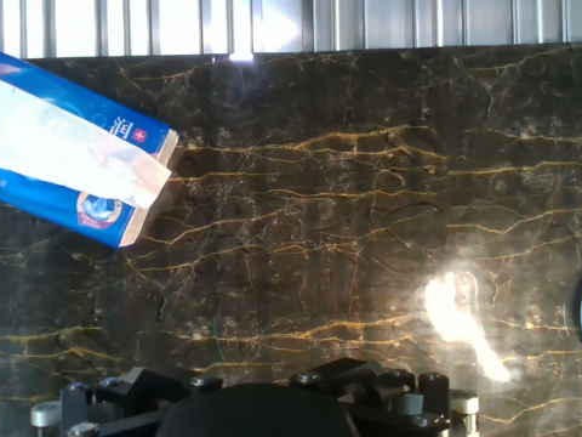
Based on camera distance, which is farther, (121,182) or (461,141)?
(461,141)

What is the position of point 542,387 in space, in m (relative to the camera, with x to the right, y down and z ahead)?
(0.194, 0.130, 0.435)

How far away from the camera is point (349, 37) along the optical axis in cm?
42.4

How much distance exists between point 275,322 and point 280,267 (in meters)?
0.04

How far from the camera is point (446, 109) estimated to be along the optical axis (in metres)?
0.43

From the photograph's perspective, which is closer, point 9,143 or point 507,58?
point 9,143

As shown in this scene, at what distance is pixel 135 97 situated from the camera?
411 millimetres

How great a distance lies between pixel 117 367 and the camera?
16.23 inches

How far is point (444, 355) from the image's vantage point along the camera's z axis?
1.410ft

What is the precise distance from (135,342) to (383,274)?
0.20 meters

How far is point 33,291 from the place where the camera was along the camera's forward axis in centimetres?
40.7

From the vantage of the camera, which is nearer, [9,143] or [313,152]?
[9,143]

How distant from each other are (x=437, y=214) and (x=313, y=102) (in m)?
0.13

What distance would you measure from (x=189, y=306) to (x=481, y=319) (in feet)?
0.74

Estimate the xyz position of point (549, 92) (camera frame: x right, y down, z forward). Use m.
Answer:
(0.198, -0.096, 0.431)

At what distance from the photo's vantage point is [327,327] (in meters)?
0.42

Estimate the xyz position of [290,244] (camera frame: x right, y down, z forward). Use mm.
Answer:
(-1, 20, 421)

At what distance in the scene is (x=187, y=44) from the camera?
416 millimetres

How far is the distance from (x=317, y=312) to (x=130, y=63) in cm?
23.7

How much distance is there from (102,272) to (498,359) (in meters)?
0.31

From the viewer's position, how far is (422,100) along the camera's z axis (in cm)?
42.5
